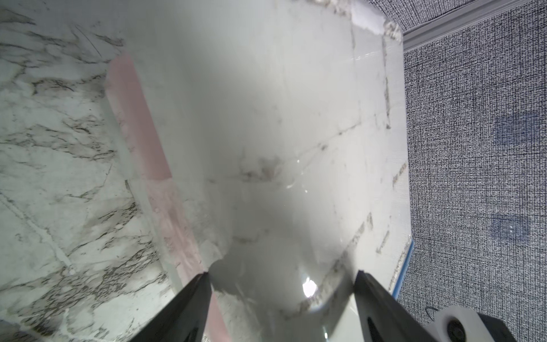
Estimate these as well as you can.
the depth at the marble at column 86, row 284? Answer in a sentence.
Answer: The marble at column 86, row 284 sits 0.184 metres from the camera.
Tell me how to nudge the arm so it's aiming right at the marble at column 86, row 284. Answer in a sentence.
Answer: The gripper is lined up with the marble at column 86, row 284 once it moves 0.187 metres to the left and 0.084 metres down.
